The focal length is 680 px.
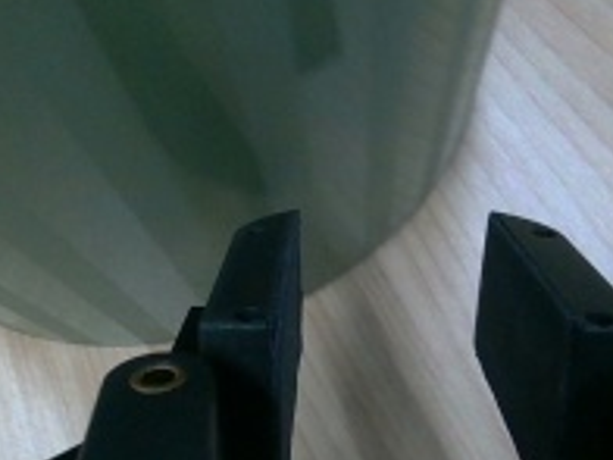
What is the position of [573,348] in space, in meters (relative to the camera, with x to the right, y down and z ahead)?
(0.028, 0.013, 0.071)

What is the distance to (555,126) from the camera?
0.16 metres

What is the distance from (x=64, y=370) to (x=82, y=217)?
56 mm

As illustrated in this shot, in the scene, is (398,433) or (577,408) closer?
(577,408)

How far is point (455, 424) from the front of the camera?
130mm

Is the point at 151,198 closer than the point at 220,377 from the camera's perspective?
No

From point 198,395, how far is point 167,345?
80 mm

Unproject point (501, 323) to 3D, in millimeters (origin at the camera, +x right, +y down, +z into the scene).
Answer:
(27, 13, 93)

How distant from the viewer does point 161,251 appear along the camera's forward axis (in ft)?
0.38

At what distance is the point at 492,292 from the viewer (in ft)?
0.32

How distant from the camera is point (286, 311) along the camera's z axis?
0.271 feet

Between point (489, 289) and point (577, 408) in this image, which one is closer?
point (577, 408)

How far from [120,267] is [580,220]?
0.10m

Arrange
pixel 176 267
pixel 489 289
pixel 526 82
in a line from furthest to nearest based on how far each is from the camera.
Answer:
pixel 526 82 > pixel 176 267 > pixel 489 289

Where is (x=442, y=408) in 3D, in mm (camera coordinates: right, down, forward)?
(27, 35, 132)

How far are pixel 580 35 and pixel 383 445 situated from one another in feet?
0.38

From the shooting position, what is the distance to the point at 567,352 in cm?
7.1

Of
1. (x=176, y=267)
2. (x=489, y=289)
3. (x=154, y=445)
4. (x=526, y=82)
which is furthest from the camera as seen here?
(x=526, y=82)

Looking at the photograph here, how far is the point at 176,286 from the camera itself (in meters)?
0.13

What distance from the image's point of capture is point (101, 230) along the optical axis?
0.10m

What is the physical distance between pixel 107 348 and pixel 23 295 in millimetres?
30

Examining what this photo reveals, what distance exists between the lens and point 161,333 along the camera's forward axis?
13.6 centimetres

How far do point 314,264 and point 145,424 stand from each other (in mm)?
78
